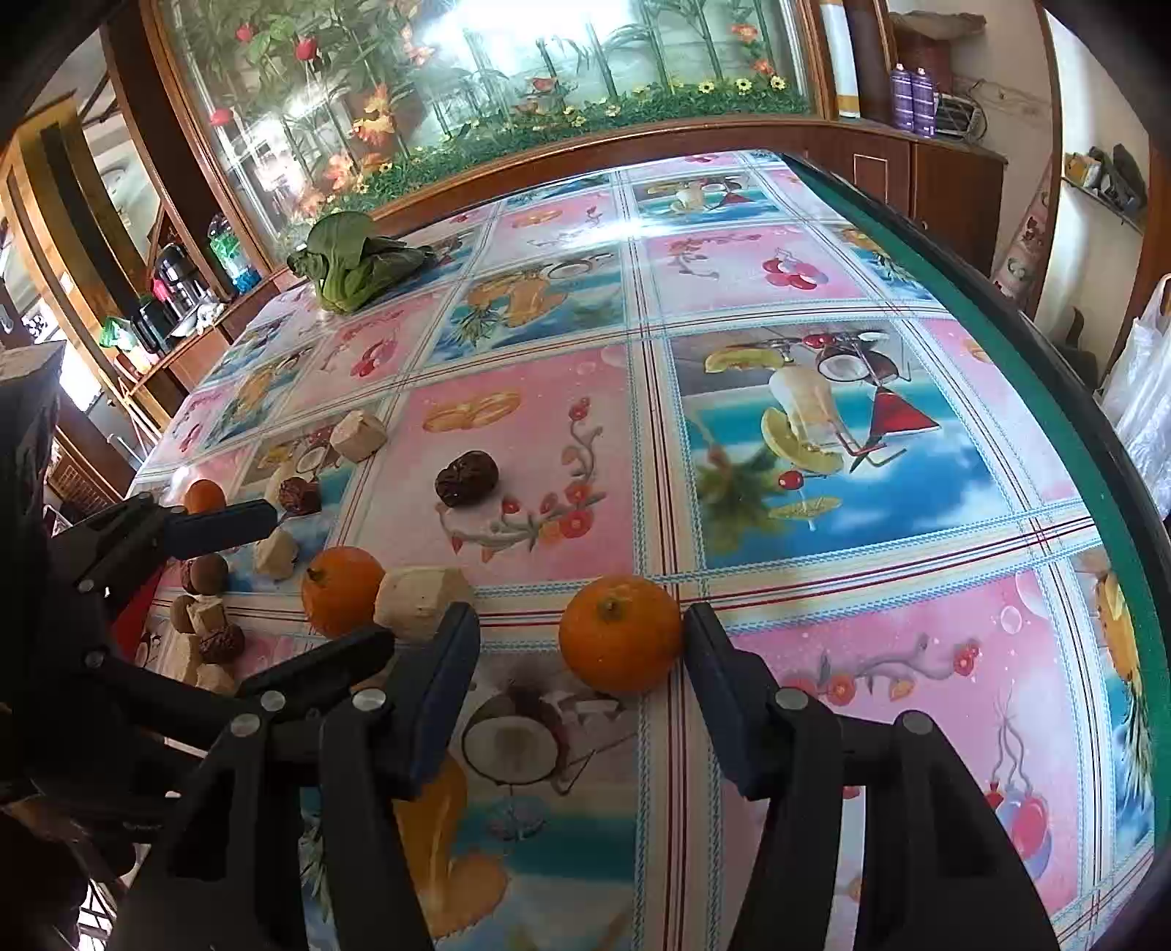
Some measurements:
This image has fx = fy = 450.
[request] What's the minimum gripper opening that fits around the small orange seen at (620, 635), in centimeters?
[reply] about 3.1 centimeters
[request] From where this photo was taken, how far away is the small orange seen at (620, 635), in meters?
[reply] about 0.103 meters
